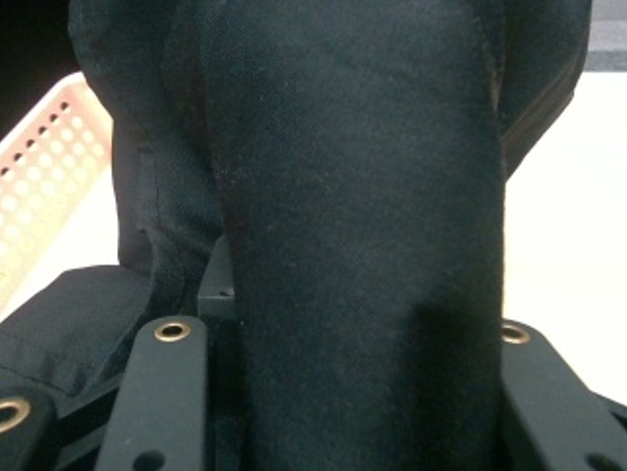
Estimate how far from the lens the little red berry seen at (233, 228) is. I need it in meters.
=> No little red berry in view, so I can't say.
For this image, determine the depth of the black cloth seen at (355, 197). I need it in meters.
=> Roughly 0.058 meters.
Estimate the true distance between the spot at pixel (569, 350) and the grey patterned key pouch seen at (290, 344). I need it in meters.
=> This photo doesn't show any grey patterned key pouch.
